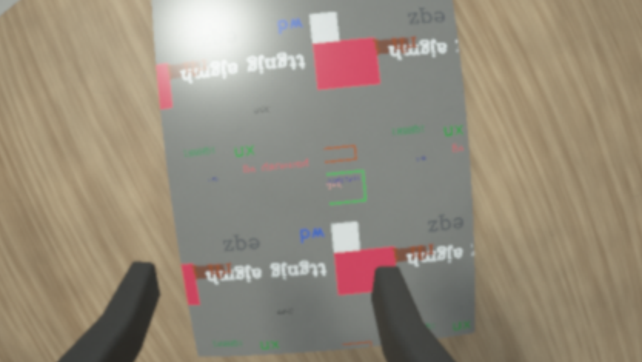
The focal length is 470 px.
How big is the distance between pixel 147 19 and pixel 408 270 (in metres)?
0.206

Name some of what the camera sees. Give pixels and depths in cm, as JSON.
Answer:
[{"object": "book", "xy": [313, 131], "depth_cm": 24.1}]

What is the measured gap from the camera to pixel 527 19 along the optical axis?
0.247 meters

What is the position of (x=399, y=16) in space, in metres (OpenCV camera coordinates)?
(0.041, -0.086, 0.233)

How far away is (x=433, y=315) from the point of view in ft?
0.827

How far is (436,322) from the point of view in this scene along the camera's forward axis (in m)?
0.253

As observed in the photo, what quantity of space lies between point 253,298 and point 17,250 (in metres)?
0.168

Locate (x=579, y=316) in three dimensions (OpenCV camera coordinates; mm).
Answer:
(170, 89, 269)

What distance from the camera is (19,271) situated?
27.0 cm

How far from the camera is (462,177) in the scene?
0.243 metres

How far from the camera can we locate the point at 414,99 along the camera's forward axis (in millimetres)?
238

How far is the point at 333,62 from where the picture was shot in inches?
9.30

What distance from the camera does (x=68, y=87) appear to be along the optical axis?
0.255 meters
